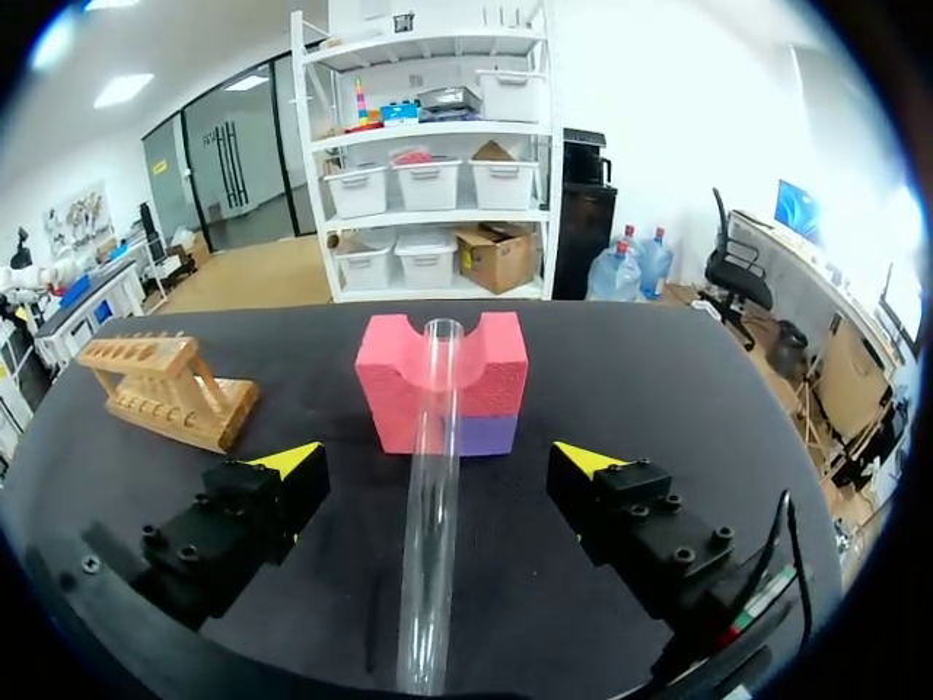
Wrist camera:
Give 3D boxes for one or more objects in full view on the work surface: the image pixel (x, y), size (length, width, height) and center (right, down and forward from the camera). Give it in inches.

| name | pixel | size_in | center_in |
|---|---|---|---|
| purple foam block | [480, 436] | [1.2, 0.2, 1.5] | [0.5, 2.1, 6.9] |

